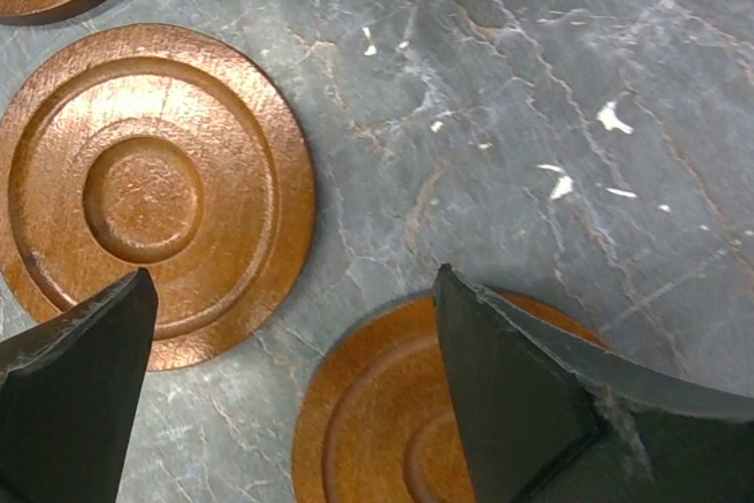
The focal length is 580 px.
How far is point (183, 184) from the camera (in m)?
0.19
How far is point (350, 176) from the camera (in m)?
0.18
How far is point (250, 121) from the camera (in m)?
0.18
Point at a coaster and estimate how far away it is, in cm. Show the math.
Pixel: (149, 174)
Edge pixels: (0, 125), (306, 258)
Size in the image = √((306 − 0)² + (258 − 125)²) = 334 px
Real size ≈ 10.9 cm
Distance from the camera = focal length × real size / size in the image = 580 × 10.9 / 334 = 18.9 cm
